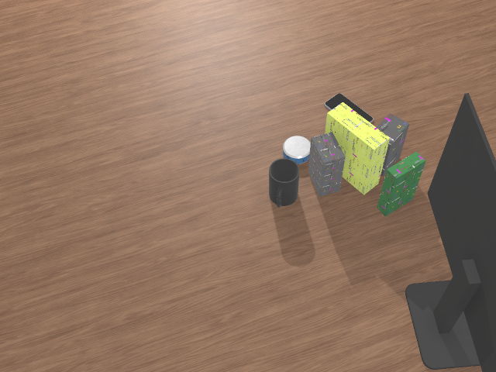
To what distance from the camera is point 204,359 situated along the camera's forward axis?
4.777 feet

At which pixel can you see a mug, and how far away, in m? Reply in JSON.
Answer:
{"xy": [281, 189], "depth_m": 1.618}

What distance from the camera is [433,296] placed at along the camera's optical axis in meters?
1.522

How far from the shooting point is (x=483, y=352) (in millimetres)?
1267

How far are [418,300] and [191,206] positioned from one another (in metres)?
0.656

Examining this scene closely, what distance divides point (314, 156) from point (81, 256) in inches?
26.80

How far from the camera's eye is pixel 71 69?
204.0 cm

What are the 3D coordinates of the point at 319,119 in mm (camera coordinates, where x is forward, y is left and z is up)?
(1881, -222, 205)

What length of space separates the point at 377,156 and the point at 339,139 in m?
0.120

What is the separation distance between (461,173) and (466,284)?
0.235 metres

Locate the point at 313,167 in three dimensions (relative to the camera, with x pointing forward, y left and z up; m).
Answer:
(1.693, -0.182, 0.053)

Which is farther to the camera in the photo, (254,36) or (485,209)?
(254,36)

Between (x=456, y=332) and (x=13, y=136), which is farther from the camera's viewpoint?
(x=13, y=136)

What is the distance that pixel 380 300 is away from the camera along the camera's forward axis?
1.530 metres

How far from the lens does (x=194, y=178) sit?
176.5cm

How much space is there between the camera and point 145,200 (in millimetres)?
1726

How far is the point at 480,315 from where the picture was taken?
4.169 feet

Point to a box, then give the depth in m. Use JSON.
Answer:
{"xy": [325, 163], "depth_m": 1.594}

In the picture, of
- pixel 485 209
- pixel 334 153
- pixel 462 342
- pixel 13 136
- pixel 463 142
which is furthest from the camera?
pixel 13 136
